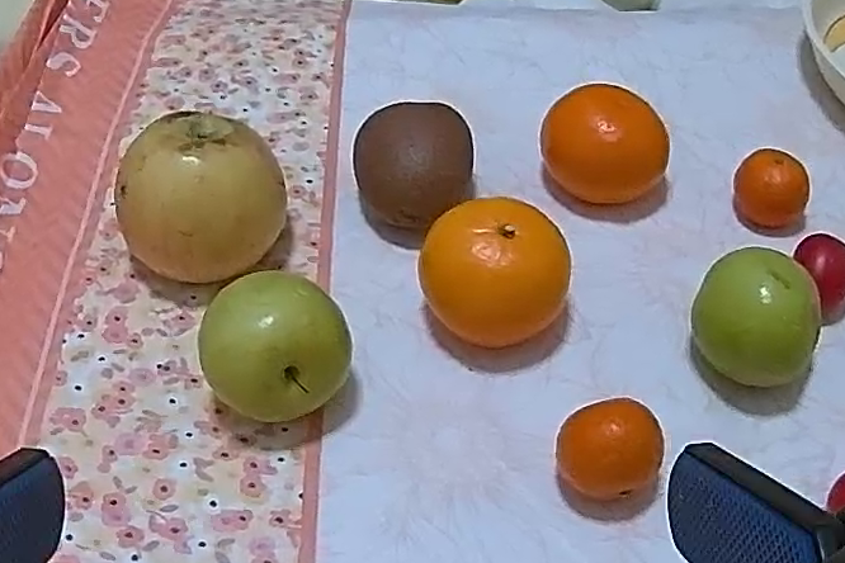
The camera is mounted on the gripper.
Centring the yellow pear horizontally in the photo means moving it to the right.
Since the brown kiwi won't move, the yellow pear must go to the right in the image to meet it.
